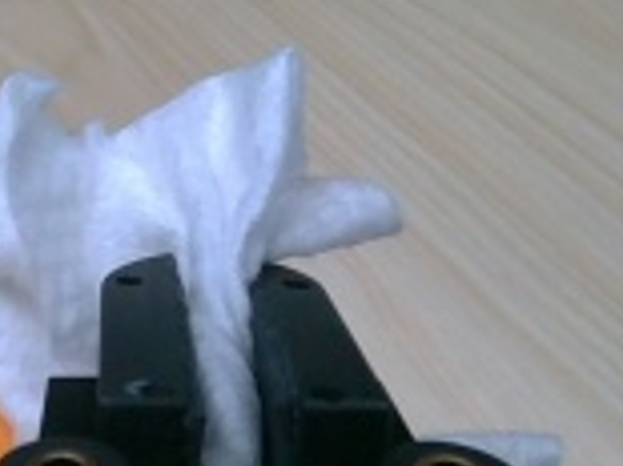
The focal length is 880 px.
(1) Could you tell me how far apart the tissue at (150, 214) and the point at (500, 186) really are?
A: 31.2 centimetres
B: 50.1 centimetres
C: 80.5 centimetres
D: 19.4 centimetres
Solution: D: 19.4 centimetres
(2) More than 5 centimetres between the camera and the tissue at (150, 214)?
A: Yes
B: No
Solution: A: Yes
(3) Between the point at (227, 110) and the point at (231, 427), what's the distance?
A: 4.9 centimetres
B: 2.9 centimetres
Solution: A: 4.9 centimetres
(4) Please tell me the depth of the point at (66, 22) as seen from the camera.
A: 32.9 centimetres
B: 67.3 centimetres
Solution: A: 32.9 centimetres
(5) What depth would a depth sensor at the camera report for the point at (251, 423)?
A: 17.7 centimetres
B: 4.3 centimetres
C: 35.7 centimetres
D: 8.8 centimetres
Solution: D: 8.8 centimetres
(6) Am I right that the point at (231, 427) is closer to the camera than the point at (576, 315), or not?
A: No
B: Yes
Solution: B: Yes
